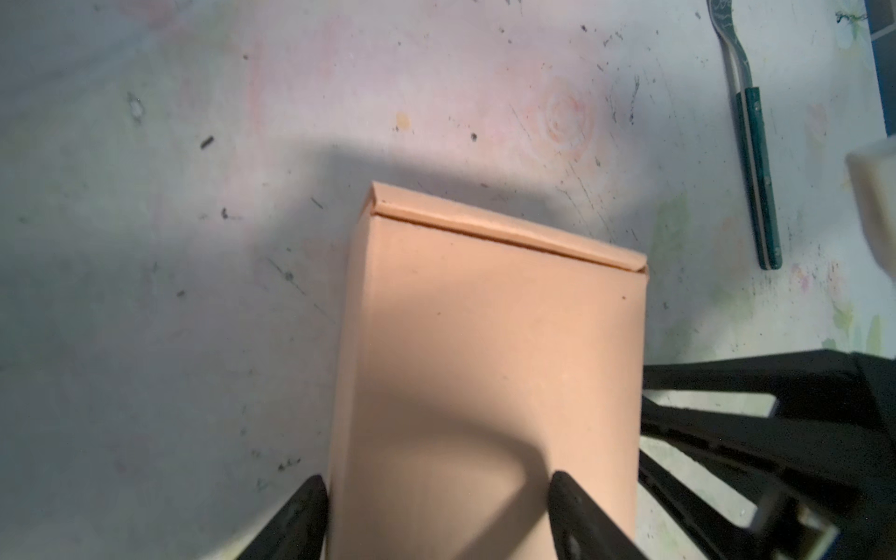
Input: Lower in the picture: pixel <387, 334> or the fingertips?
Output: The fingertips.
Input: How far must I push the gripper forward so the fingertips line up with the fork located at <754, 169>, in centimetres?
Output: About 17.2 cm.
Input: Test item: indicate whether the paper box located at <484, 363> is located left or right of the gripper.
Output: Right.
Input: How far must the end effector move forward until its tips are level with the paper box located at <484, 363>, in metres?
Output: About 0.013 m.
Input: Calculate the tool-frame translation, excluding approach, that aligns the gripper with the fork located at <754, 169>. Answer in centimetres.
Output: Right: 22.5 cm; up: 6.9 cm.
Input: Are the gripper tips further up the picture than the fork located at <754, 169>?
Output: No.
